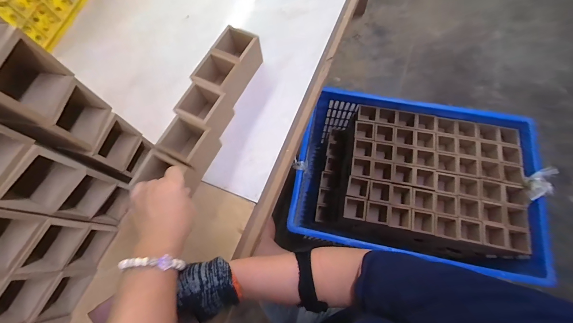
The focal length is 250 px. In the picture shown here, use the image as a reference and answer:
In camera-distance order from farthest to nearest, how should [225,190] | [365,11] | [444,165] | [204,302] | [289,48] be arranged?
[365,11] → [444,165] → [289,48] → [225,190] → [204,302]

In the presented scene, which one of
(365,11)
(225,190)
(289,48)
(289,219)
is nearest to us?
(225,190)

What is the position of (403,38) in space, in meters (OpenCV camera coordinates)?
(0.601, -0.627, 1.301)

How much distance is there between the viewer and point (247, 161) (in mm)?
421

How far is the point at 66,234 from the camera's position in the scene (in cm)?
31.8

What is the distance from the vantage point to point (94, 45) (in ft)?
1.647

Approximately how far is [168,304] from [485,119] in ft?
3.014

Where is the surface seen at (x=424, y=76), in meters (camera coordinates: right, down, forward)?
(0.657, -0.404, 1.208)

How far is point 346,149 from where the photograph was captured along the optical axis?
1018 mm

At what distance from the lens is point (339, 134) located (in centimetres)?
101.3

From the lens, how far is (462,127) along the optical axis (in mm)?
799

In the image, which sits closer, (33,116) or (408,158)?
(33,116)

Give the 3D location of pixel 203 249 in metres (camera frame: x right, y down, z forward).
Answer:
(-0.118, 0.125, 0.360)

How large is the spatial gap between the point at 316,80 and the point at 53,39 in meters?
0.526

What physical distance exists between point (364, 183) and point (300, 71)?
43.9cm

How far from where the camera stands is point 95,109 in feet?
1.013

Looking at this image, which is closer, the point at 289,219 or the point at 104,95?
the point at 104,95

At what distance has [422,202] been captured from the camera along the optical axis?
76.8 cm

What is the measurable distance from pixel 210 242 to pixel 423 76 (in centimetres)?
124.3

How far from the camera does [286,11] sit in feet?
1.730

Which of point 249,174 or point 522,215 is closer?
point 249,174

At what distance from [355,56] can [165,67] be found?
1052 mm

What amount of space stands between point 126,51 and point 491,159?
0.978 meters
